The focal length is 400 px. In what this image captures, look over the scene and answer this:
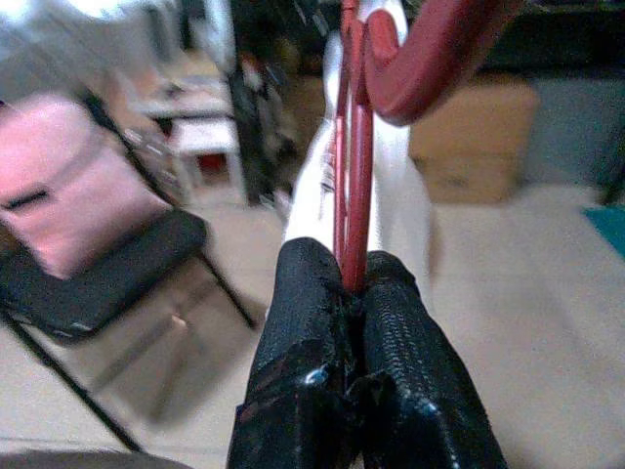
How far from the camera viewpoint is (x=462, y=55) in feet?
0.201

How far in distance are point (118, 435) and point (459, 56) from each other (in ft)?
3.088

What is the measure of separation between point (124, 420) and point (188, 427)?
0.161 metres

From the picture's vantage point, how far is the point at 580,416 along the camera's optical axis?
883 mm

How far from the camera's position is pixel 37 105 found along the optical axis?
803mm

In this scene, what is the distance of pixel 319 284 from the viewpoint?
0.072 meters

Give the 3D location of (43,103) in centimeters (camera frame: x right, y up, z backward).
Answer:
(-55.2, 26.4, -80.6)

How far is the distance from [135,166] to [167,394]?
0.555 meters

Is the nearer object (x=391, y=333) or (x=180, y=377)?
(x=391, y=333)

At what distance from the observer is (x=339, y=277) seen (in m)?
0.077

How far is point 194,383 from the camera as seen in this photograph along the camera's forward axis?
0.974 meters

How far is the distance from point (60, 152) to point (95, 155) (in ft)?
0.210

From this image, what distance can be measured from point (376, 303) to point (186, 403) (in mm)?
999

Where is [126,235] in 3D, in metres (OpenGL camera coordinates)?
(-0.406, -0.008, -0.858)

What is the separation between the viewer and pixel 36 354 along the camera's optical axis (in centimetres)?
77.1

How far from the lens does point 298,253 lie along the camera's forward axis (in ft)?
0.275

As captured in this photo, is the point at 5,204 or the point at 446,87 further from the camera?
the point at 5,204

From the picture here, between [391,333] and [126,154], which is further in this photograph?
[126,154]

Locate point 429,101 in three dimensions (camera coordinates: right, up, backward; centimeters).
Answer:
(1.9, 2.1, -6.4)

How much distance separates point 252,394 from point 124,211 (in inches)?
34.98

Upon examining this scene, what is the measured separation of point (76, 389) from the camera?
786mm
